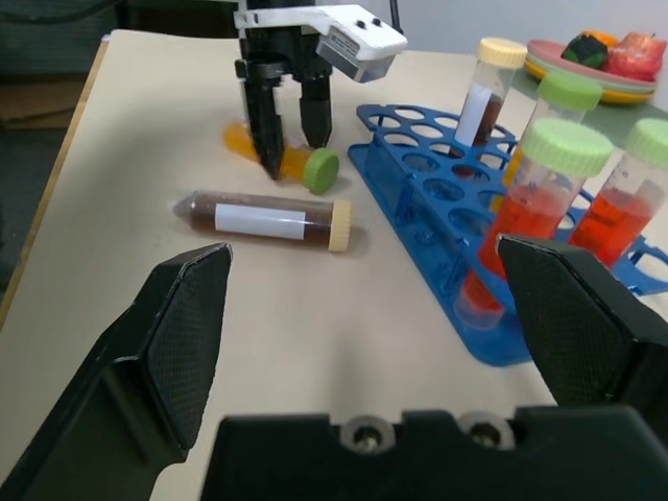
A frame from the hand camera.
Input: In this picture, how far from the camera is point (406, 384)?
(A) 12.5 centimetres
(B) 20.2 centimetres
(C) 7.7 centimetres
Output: (B) 20.2 centimetres
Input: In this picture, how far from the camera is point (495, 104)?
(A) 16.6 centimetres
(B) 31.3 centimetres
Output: (B) 31.3 centimetres
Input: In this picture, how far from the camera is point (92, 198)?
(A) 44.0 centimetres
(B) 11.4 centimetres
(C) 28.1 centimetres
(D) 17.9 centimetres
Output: (C) 28.1 centimetres
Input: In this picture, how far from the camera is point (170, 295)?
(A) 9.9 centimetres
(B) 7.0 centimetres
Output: (B) 7.0 centimetres
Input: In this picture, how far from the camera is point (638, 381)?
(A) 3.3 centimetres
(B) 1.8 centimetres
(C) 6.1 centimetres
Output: (C) 6.1 centimetres
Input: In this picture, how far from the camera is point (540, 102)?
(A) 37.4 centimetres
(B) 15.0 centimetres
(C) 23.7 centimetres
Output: (C) 23.7 centimetres
